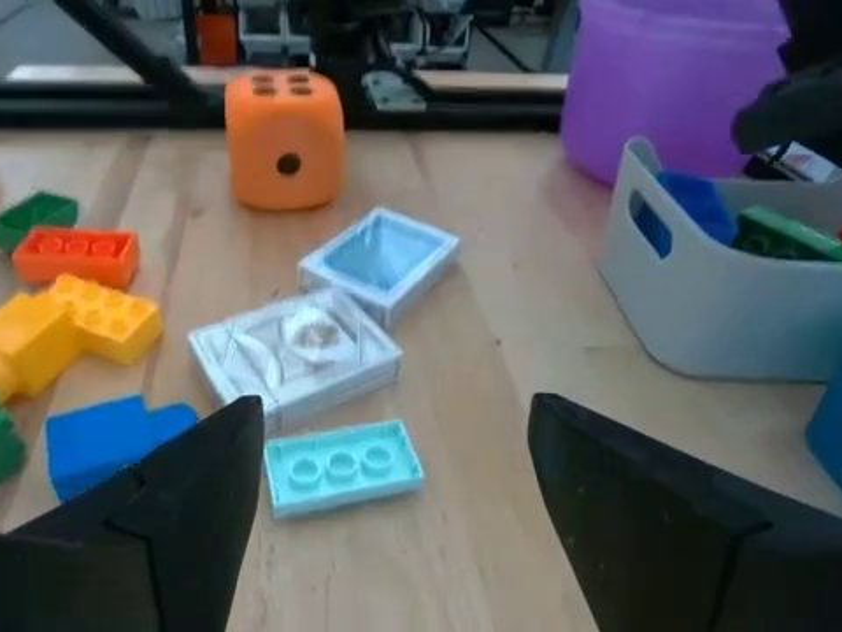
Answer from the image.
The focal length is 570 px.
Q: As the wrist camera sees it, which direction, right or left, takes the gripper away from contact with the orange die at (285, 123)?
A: Right
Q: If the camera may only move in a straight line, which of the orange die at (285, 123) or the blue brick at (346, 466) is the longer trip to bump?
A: The orange die
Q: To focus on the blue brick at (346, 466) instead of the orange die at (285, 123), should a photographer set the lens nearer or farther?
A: Nearer
